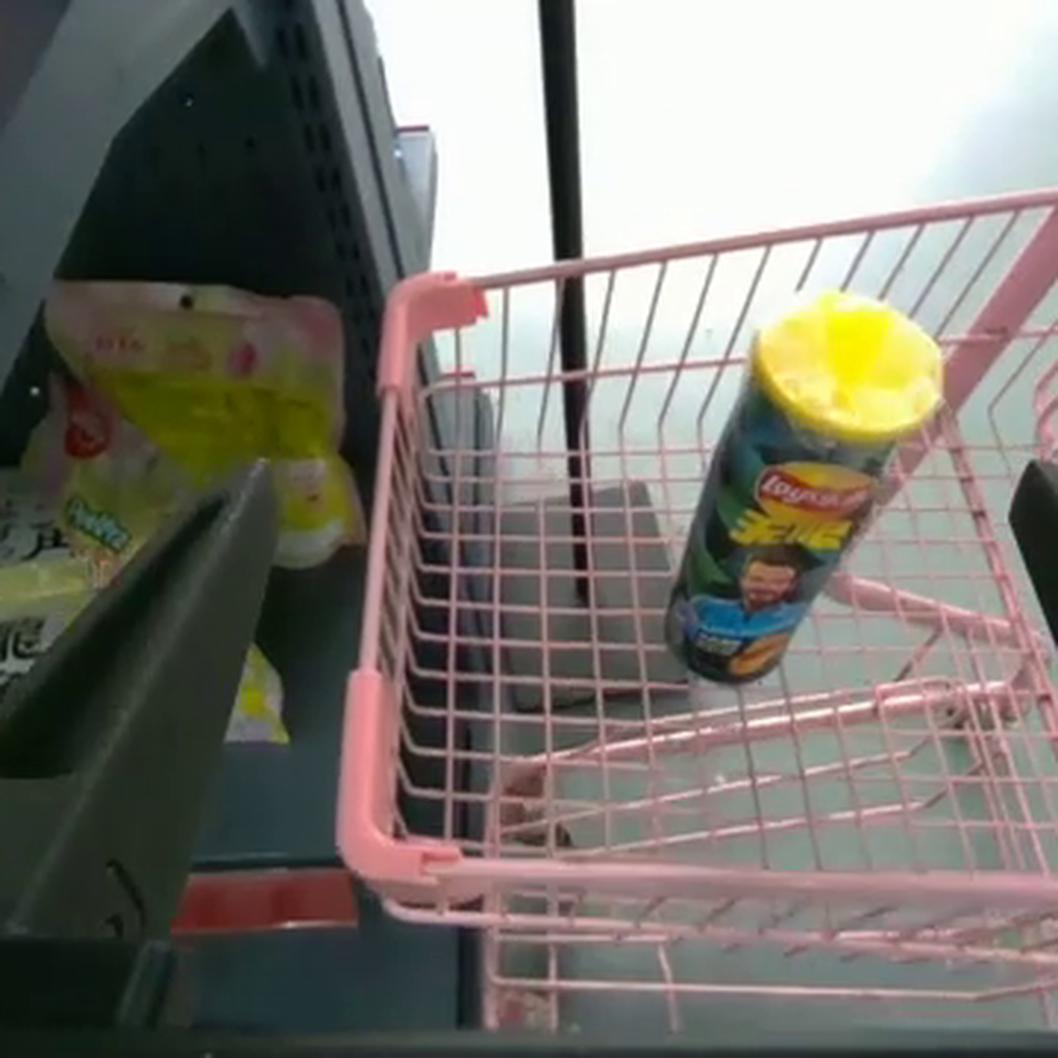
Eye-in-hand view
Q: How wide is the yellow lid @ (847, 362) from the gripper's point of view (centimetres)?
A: That'd be about 6.3 centimetres.
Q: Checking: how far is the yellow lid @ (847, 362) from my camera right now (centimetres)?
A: Roughly 32.0 centimetres.
